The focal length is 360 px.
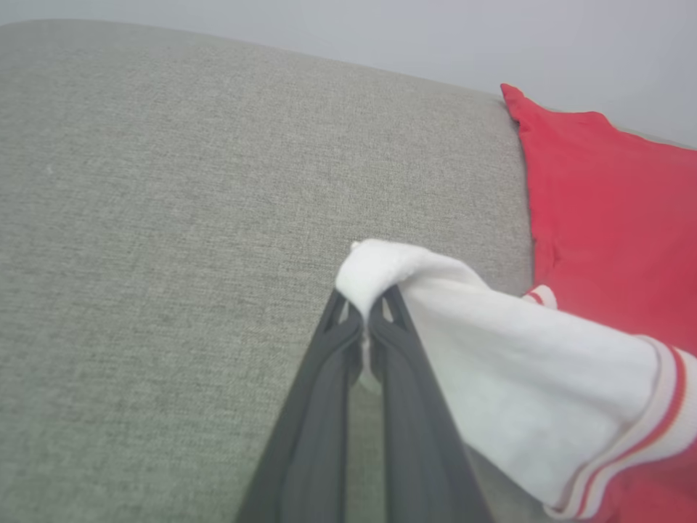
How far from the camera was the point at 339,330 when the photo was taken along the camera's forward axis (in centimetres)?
7.8

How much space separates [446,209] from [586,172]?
0.455ft

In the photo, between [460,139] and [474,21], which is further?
[474,21]

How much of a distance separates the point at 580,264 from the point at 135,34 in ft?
1.325

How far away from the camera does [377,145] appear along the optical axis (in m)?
0.233

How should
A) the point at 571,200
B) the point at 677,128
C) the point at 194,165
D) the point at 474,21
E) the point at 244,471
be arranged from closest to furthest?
1. the point at 244,471
2. the point at 194,165
3. the point at 571,200
4. the point at 474,21
5. the point at 677,128

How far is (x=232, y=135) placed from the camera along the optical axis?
216mm

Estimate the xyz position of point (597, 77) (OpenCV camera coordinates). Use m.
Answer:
(0.378, -0.281, 0.492)

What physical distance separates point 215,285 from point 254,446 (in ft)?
0.208

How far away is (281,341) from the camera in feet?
0.457

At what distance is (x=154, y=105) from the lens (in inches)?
8.97

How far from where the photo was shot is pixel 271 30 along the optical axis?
48.8 cm

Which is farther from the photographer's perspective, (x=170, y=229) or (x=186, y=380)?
(x=170, y=229)

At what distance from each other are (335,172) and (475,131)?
137 millimetres

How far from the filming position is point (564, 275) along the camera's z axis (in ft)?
0.599

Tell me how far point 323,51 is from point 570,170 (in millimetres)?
395

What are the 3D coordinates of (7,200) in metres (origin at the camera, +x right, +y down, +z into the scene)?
(-0.153, -0.027, 0.164)

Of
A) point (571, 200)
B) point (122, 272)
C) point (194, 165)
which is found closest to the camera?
point (122, 272)

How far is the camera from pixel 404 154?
0.232 m

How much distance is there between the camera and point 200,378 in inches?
5.04

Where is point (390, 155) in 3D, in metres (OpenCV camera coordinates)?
(0.027, -0.070, 0.228)

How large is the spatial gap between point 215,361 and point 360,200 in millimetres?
107

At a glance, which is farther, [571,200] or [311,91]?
[311,91]
